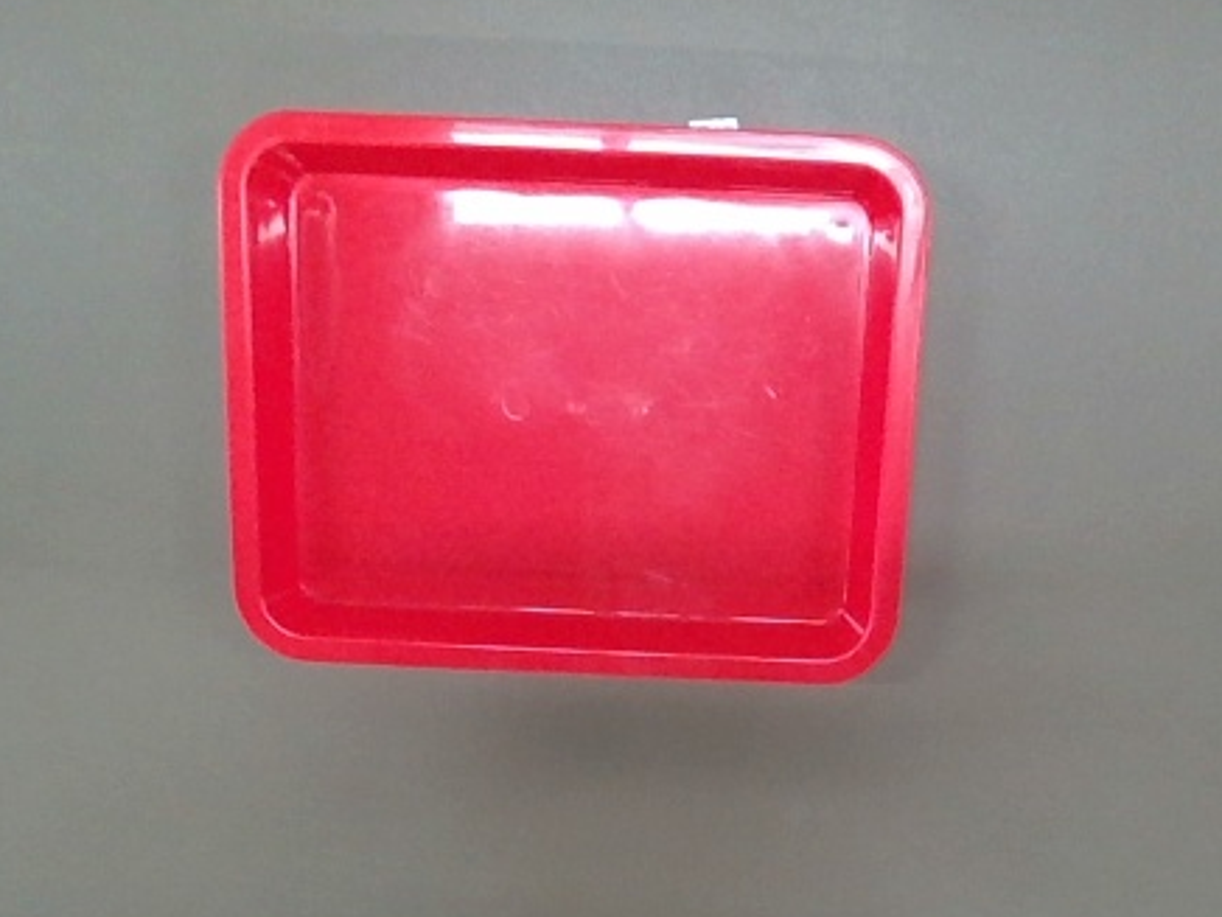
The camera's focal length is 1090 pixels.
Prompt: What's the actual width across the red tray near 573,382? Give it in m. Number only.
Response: 0.328

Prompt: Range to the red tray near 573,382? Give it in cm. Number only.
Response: 54.6

